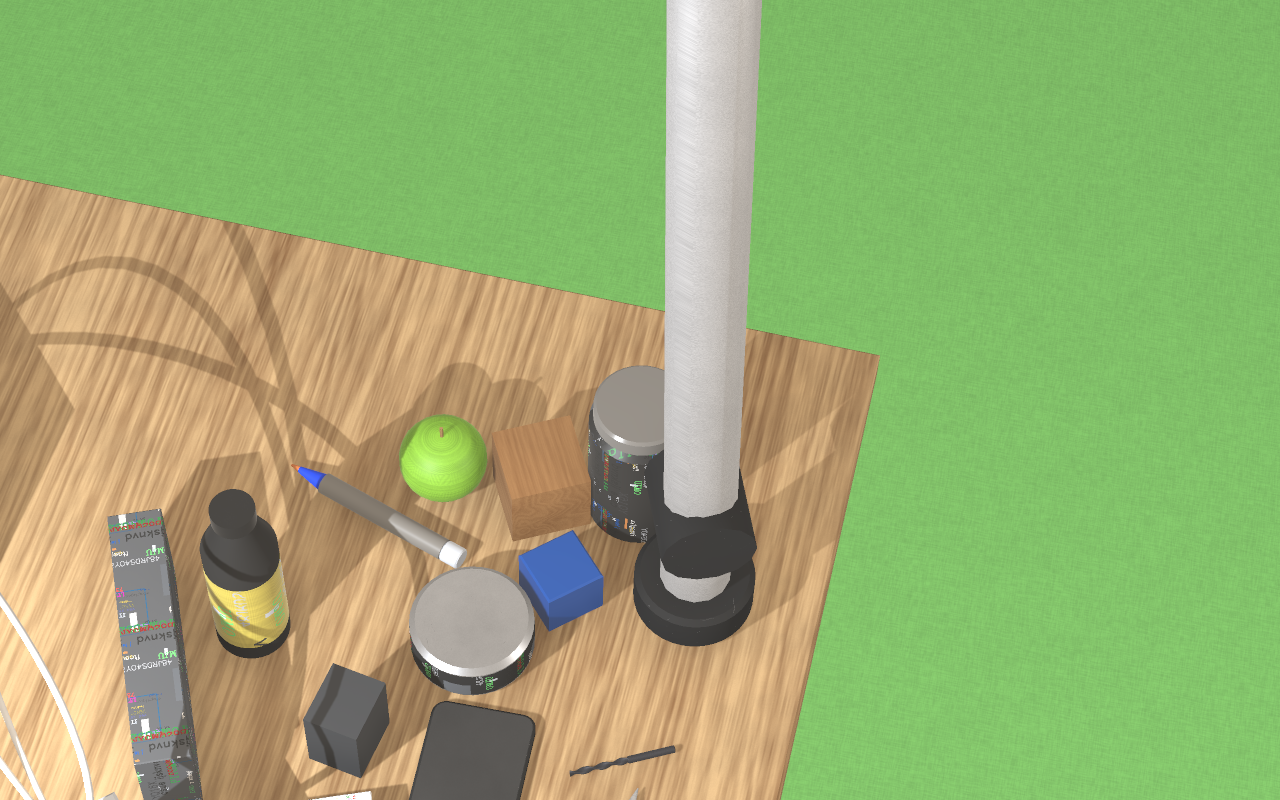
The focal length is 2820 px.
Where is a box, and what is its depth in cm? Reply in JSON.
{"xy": [154, 658], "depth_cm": 182.4}
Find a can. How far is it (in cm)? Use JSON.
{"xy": [472, 630], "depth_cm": 189.8}
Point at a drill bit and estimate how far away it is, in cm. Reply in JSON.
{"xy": [626, 760], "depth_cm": 188.2}
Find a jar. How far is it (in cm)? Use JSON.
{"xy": [625, 450], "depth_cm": 188.1}
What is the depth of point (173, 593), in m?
1.883
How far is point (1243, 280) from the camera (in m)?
3.018
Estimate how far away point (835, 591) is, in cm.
279.4
